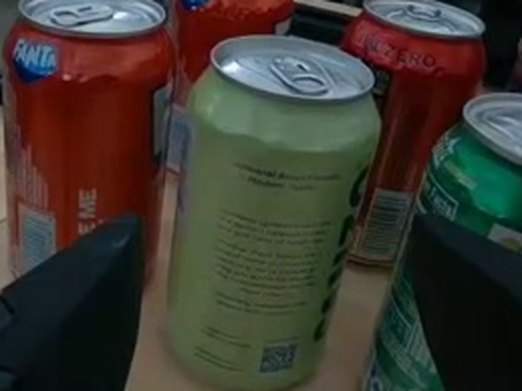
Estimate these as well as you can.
Input: Turn this picture upside down. Is the green can at pixel x=285, y=123 then on the right or left of the orange-red can at pixel x=87, y=43?
Output: Left.
Input: If tape were laid horizontally from the left edge of the picture, which would it reach only using more tape, the orange-red can at pixel x=87, y=43 or the green can at pixel x=285, y=123?
Output: The green can.
